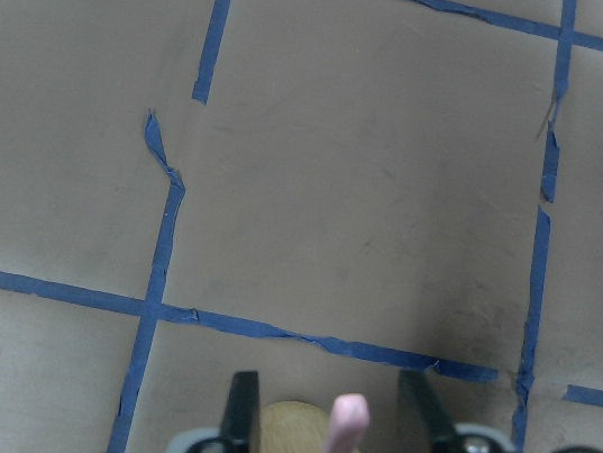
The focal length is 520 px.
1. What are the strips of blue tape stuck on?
The grey surface
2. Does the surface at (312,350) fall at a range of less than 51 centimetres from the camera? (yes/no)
yes
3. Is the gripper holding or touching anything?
A blurry pink-tipped object is between the fingers, but it isn't clear whether they are gripping it.
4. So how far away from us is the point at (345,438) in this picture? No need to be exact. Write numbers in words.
thirteen centimetres
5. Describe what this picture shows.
A gripper's blurry dark fingers are seen above a grey surface marked with strips of blue tape, with a round tan object and a blurry pink-tipped object near the bottom edge.
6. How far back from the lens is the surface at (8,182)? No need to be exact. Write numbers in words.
thirty-two centimetres
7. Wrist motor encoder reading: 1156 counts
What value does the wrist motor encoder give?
1156 counts
